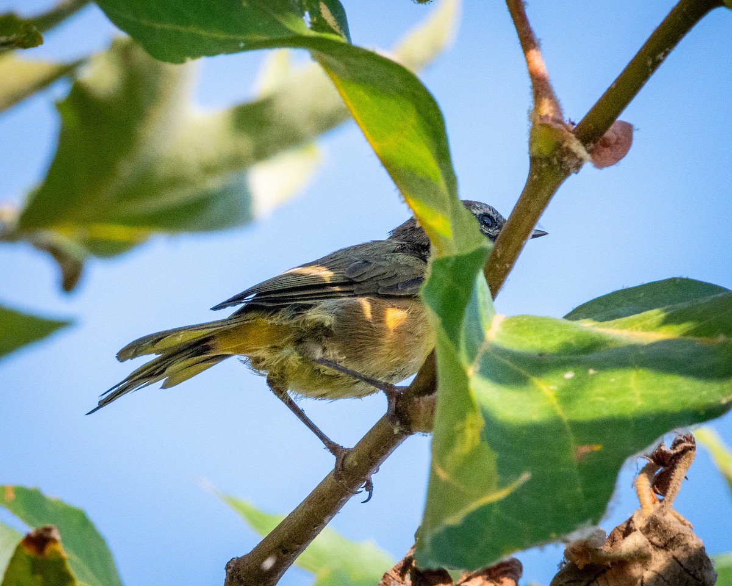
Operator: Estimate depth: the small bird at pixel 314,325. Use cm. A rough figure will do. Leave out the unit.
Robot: 29
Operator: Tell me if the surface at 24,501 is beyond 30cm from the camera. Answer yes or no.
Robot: no
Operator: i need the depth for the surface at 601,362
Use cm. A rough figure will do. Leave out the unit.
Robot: 16
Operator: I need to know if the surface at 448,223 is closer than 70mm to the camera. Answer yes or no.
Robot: no
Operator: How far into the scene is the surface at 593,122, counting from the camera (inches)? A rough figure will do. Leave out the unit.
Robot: 6
